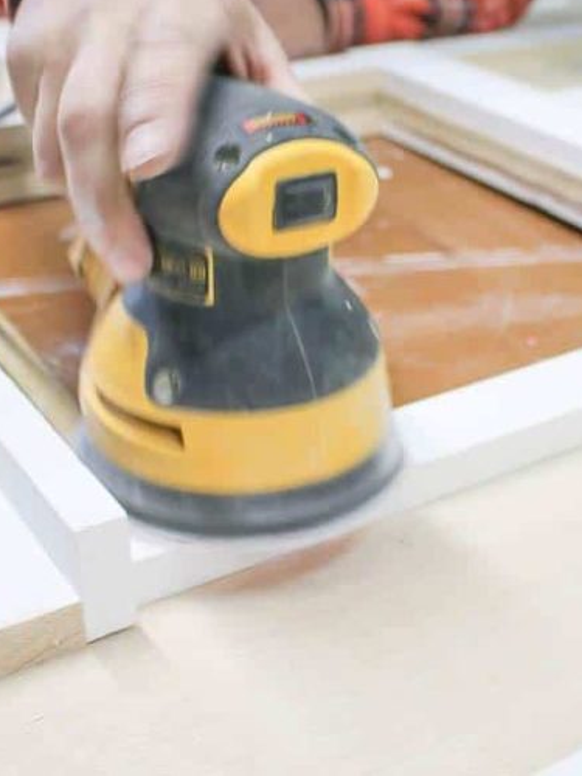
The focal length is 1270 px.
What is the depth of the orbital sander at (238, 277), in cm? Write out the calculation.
Edge pixels: (226, 73), (226, 537)
True size ≈ 18.1 cm
Size in the image = 537 − 73 = 464 px
Distance from the camera = focal length × true size / size in the image = 1270 × 18.1 / 464 = 49.5 cm
